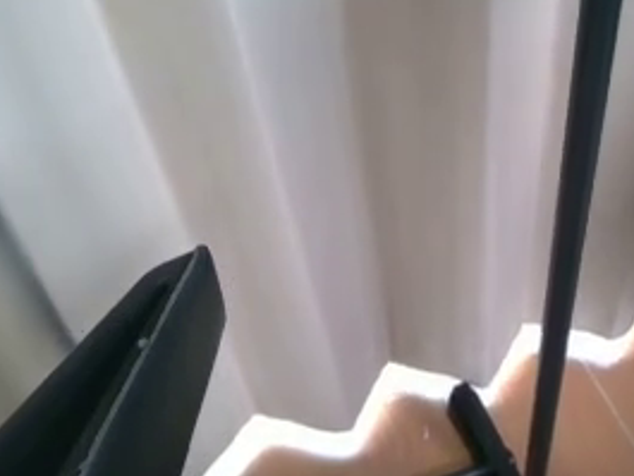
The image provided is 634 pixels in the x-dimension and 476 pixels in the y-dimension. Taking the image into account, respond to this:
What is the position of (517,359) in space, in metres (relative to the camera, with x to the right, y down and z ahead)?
(0.273, 0.164, 1.035)

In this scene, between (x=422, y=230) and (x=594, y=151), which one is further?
(x=422, y=230)

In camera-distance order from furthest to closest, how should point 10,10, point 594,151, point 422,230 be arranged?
1. point 422,230
2. point 10,10
3. point 594,151

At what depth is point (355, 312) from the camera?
862 mm

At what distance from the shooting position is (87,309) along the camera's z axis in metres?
0.690

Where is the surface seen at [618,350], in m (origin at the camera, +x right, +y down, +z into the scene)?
(0.415, 0.153, 1.030)

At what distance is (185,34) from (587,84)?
11.41 inches

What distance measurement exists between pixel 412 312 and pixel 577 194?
1.472 feet

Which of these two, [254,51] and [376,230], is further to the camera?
[376,230]

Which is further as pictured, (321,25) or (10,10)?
(321,25)

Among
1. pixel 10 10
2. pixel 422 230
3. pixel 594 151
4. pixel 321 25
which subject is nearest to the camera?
pixel 594 151

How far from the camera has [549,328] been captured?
0.595 metres

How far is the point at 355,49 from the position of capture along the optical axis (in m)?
0.690

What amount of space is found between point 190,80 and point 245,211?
131 millimetres

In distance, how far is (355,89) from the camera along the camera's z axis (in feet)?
2.361

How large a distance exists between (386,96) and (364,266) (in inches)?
8.21

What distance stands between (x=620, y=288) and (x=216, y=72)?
0.594 meters

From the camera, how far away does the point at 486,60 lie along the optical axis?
63.9cm

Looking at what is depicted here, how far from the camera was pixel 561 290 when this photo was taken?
0.560 metres

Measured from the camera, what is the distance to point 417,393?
1.018 meters

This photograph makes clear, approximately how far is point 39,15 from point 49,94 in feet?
0.173

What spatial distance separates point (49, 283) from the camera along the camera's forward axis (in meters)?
0.646

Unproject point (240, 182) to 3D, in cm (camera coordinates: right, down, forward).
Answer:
(-6.0, -4.5, 67.9)
